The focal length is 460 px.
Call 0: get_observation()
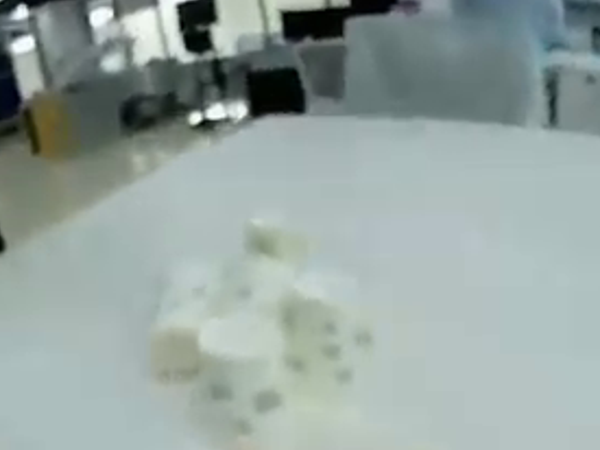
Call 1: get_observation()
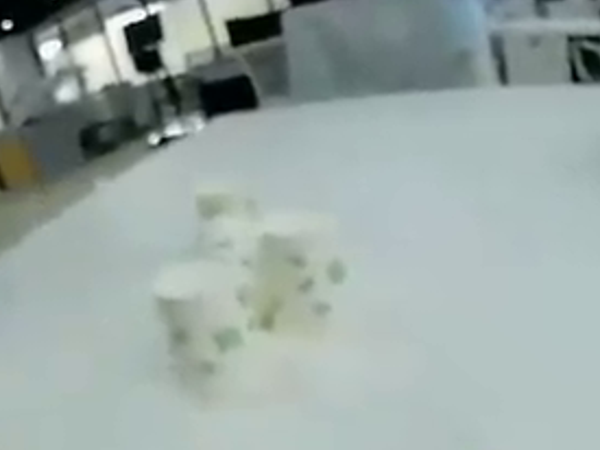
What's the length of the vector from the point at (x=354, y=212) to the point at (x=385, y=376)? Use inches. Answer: approx 10.1 in
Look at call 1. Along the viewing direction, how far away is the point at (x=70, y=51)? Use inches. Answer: Approximately 192.0 in.
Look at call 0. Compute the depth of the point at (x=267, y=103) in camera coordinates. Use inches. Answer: Estimated at 176.5 in.
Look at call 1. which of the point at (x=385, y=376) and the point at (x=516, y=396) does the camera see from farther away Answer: I think the point at (x=385, y=376).
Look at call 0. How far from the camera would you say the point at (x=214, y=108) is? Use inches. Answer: Estimated at 193.7 in.
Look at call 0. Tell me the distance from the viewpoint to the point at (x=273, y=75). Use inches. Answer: It's roughly 172.5 in from the lens.
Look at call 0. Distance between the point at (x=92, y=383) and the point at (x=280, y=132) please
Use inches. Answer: Approximately 33.5 in.
